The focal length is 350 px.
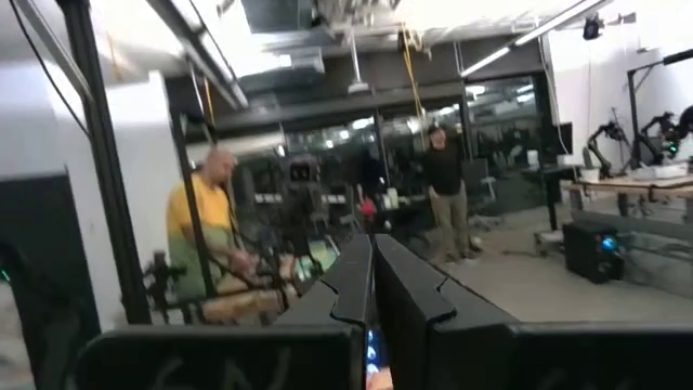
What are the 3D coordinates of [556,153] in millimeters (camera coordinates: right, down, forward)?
(2557, -476, 4229)

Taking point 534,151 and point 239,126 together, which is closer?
point 534,151

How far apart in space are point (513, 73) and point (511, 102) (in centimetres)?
40.1

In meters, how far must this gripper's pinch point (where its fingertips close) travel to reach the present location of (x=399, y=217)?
4.739

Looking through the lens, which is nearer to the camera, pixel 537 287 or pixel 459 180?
pixel 537 287

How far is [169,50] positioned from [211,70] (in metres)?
1.417

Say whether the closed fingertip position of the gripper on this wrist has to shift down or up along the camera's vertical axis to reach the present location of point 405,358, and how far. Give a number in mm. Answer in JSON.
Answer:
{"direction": "down", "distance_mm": 17}

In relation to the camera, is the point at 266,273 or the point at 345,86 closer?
the point at 266,273

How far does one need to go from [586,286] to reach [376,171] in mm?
2728

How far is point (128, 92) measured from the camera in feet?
13.096

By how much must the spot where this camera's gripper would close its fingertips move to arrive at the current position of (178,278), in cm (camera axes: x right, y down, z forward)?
(-96.2, 47.5, 190.5)

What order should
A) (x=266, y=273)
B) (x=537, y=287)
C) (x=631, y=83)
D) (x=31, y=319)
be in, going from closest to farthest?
(x=266, y=273) → (x=31, y=319) → (x=537, y=287) → (x=631, y=83)

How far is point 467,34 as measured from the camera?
459.0 centimetres

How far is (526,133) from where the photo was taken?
496.9 cm

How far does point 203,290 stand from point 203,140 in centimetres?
296.1

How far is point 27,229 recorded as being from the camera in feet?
8.937

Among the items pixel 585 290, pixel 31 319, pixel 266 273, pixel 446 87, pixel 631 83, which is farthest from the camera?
pixel 446 87

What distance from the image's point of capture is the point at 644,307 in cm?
265.4

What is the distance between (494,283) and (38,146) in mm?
4345

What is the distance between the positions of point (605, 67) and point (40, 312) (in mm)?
6215

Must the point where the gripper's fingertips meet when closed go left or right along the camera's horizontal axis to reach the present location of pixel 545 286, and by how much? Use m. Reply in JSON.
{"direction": "right", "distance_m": 1.876}

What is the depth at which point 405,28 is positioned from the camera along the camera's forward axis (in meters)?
4.112

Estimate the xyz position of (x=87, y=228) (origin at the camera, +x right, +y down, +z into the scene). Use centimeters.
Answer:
(-233.0, 32.0, 317.0)

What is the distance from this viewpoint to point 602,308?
2750mm

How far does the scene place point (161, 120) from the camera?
13.897 feet

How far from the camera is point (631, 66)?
4070 mm

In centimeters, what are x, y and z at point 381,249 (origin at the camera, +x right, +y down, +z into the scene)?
(1.0, 1.5, 9.3)
